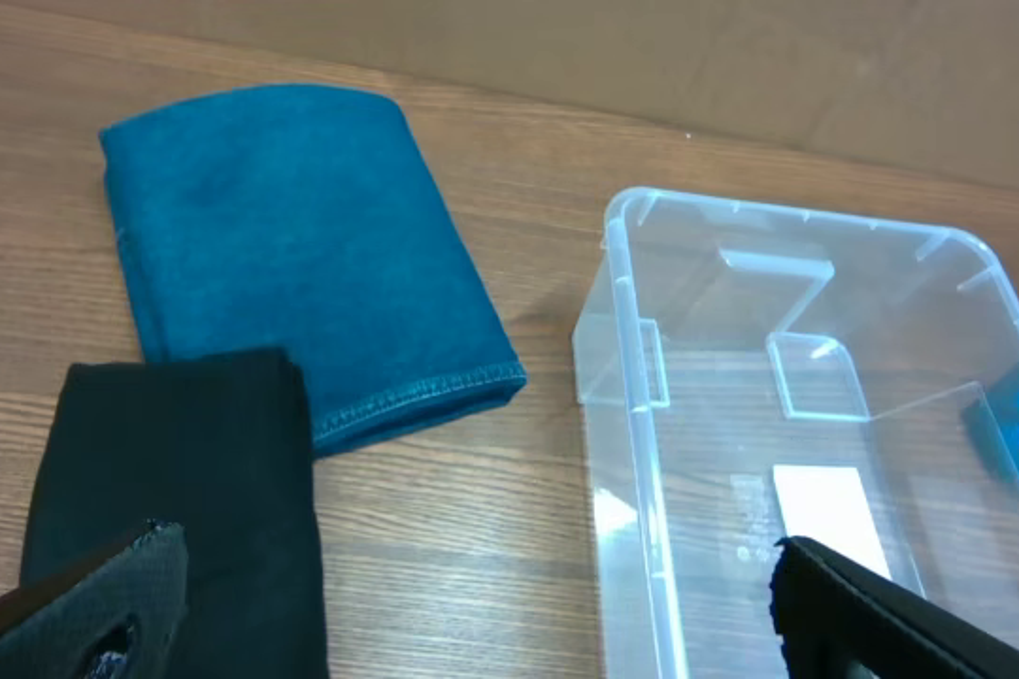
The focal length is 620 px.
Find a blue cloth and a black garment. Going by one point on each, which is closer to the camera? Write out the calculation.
Blue cloth: at (291, 248), depth ≈ 41.9 cm
Black garment: at (178, 446), depth ≈ 32.3 cm
Depths: 32.3 < 41.9
Closer to the camera: black garment
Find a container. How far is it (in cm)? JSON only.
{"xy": [823, 402], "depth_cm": 49.1}
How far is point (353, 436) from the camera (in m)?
0.391
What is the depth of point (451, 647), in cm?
36.4
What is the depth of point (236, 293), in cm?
40.1
